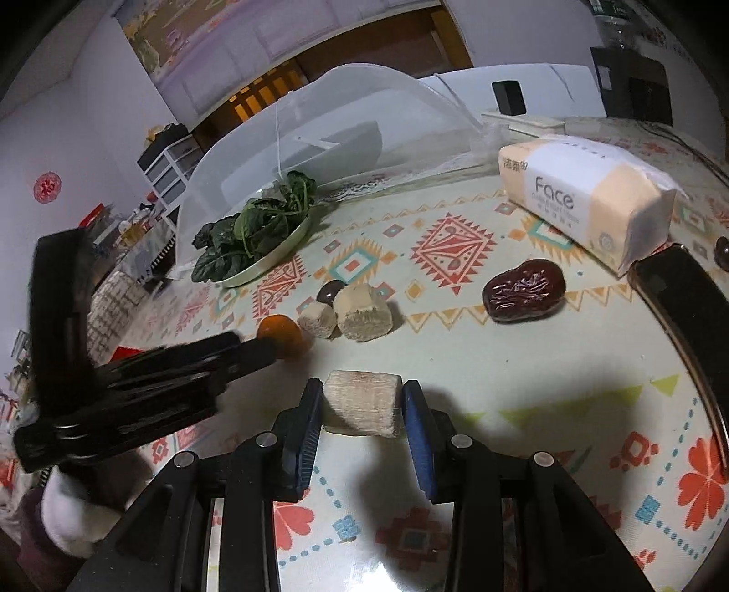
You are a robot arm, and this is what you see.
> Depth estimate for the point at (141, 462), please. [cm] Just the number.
19.6
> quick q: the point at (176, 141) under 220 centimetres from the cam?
Yes
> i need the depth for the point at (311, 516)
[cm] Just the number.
11.9
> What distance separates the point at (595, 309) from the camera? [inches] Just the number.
4.9
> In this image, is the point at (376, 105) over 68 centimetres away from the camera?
No
